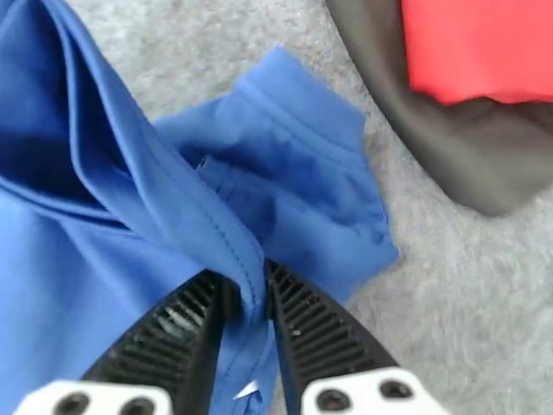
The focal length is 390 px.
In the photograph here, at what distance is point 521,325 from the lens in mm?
202

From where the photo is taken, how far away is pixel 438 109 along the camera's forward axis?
175 millimetres

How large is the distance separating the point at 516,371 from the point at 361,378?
17.0cm

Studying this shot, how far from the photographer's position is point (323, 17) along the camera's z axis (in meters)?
0.186

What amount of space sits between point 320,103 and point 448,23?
57 millimetres

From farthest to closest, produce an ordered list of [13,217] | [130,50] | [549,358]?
[549,358] → [130,50] → [13,217]

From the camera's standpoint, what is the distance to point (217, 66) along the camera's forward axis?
0.591 ft

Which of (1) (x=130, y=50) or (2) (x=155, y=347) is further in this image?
(1) (x=130, y=50)

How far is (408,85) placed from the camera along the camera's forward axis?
176 millimetres

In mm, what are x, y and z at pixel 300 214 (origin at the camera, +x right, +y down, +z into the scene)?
(10, 3, 165)

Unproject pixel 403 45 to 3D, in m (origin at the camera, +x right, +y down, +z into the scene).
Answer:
(0.056, -0.071, 0.176)

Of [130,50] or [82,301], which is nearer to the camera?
[82,301]

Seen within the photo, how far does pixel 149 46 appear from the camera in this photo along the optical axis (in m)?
0.176

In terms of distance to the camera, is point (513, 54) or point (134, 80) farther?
point (134, 80)

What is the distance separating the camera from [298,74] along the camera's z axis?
164 mm

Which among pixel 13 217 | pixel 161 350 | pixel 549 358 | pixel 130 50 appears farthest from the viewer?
pixel 549 358

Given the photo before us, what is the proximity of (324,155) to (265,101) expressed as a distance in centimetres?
3.3

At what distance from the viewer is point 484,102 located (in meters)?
0.173

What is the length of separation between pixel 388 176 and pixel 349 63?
0.185ft

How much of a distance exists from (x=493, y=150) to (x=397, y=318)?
87 mm

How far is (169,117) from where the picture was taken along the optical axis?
6.39 inches

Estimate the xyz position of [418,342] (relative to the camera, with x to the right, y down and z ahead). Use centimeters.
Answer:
(6.9, 6.5, 19.4)

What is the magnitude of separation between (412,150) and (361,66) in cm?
4.5
